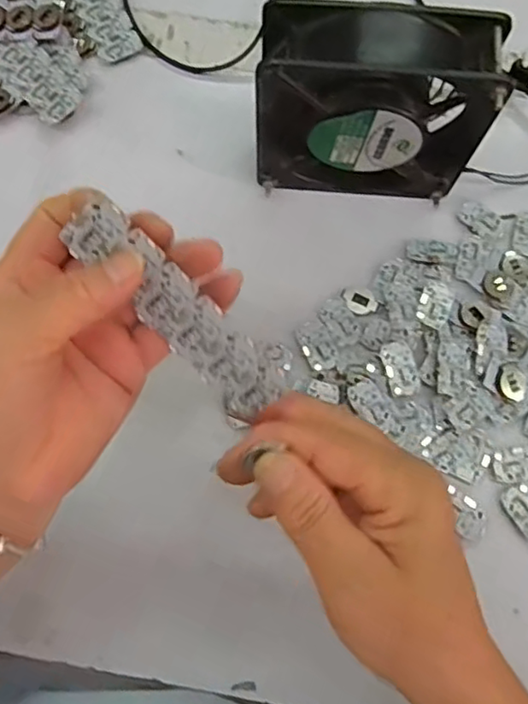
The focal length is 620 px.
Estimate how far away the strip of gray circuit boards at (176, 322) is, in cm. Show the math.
Endpoints: (84, 205), (275, 401)
Real size ~ 10.9 cm
Apparent size = sqrt((275 - 84)**2 + (401 - 205)**2) = 274 px
Depth = focal length * real size / apparent size = 620 * 10.9 / 274 = 24.7 cm
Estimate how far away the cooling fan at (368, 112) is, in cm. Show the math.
Endpoints: (254, 92), (512, 92)
Real size ~ 14.2 cm
Apparent size = 512 - 254 = 258 px
Depth = focal length * real size / apparent size = 620 * 14.2 / 258 = 34.1 cm
